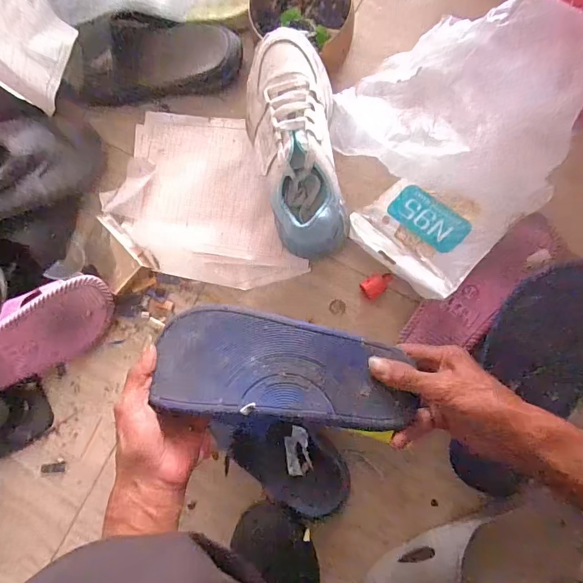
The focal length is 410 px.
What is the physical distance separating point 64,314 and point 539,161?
1.872ft

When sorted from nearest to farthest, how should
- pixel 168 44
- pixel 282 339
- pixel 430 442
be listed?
1. pixel 282 339
2. pixel 430 442
3. pixel 168 44

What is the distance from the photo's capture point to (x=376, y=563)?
1.560 feet

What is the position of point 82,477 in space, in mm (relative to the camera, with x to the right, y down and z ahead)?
(-270, 240, 531)

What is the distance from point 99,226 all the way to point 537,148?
1.685 feet

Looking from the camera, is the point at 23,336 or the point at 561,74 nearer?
the point at 561,74

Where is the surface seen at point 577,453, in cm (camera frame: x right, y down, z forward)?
(20.4, 11.5, 29.3)

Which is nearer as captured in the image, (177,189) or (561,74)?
(561,74)

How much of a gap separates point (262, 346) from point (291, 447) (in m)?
0.183

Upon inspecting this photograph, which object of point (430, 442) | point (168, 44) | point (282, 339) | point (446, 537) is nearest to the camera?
point (282, 339)

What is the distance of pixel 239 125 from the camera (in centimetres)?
55.2

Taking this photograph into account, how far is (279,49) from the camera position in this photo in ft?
1.526

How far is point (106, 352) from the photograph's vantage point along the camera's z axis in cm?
54.3

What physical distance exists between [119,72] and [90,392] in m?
0.426

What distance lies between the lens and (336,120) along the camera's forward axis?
1.712 feet

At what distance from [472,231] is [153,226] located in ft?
1.292

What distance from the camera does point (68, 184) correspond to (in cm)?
53.2

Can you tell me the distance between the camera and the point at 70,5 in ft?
1.761

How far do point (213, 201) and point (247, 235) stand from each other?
0.066 meters

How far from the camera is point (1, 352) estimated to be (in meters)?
0.496

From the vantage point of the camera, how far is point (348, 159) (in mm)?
540

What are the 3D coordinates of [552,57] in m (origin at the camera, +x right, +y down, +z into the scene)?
(0.254, -0.228, 0.400)
